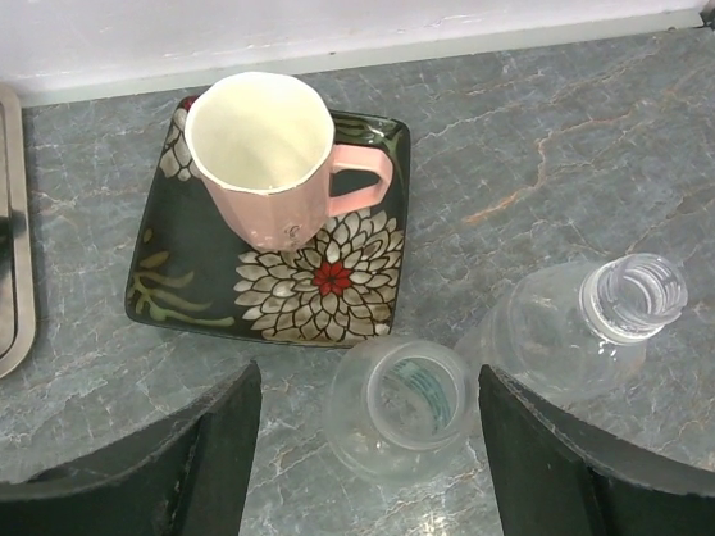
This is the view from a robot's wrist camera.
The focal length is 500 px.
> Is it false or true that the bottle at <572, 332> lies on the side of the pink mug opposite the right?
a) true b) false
b
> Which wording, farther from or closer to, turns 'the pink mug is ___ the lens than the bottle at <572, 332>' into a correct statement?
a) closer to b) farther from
b
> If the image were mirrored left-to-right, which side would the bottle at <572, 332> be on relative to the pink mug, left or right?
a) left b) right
a
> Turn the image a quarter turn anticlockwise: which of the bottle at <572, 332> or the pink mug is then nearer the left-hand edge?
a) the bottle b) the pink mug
b
